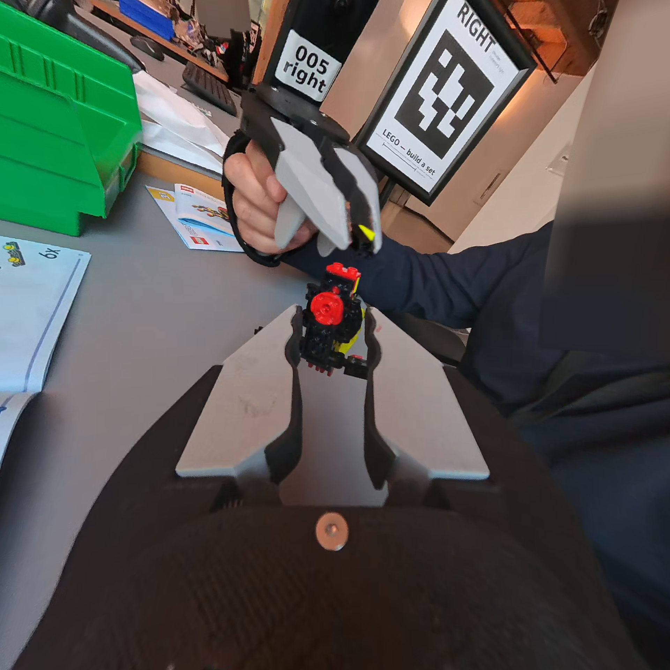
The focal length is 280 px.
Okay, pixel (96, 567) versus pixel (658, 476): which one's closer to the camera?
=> pixel (96, 567)
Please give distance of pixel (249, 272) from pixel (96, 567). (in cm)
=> 29.0cm
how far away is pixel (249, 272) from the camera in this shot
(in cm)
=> 31.2cm
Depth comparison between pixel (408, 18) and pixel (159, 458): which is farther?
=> pixel (408, 18)
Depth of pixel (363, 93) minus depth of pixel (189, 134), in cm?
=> 423.5cm
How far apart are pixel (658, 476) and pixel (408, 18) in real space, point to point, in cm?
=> 611.4cm
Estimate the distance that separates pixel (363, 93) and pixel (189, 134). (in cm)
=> 565.7cm
